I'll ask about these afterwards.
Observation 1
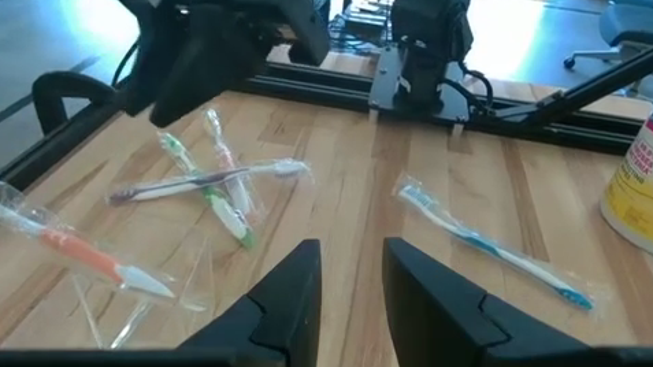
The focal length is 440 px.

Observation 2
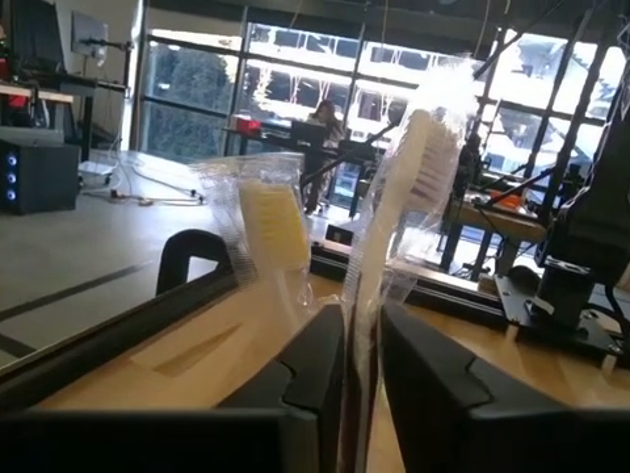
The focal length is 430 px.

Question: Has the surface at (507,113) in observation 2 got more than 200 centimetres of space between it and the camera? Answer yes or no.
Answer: yes

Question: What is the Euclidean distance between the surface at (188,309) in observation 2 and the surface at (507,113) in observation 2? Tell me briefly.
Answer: About 424.2 centimetres.

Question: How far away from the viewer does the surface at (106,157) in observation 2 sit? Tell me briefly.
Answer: Around 478.3 centimetres.

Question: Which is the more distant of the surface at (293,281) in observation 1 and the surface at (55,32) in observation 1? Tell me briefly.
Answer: I think the surface at (55,32) in observation 1.

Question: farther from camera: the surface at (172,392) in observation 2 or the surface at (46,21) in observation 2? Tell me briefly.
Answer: The surface at (46,21) in observation 2 is more distant.

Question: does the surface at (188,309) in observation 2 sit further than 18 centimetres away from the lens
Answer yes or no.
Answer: yes

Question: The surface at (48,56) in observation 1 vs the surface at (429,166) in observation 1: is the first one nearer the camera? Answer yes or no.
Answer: no

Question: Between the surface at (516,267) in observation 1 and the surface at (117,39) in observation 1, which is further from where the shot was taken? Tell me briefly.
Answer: The surface at (117,39) in observation 1 is farther.

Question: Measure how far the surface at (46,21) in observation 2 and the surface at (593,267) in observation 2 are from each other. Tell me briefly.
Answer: It comes to 426.6 centimetres.

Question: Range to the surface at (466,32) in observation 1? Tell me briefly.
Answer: Roughly 51.9 centimetres from the viewpoint.

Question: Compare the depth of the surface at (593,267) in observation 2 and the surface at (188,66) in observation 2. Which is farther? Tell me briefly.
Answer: The surface at (188,66) in observation 2 sits farther back.

